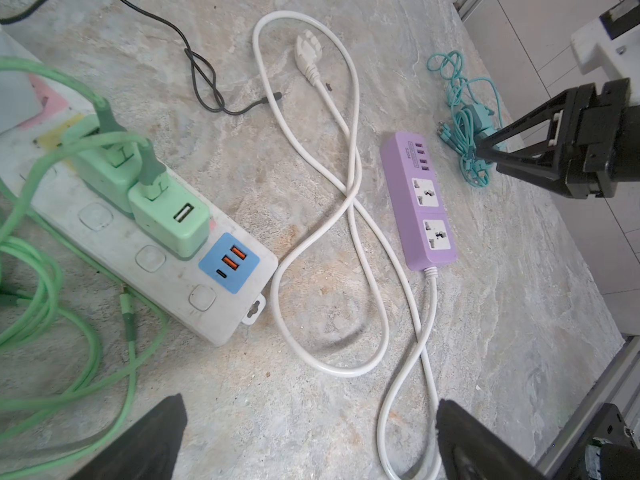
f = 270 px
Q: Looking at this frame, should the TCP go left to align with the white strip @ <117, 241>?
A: yes
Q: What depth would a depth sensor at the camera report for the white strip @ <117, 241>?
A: That's 17.8 cm.
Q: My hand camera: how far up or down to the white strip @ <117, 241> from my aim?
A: Around 1.6 cm up, I think.
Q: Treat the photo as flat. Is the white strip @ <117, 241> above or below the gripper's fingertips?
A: The white strip @ <117, 241> appears above the gripper's fingertips in the photo.
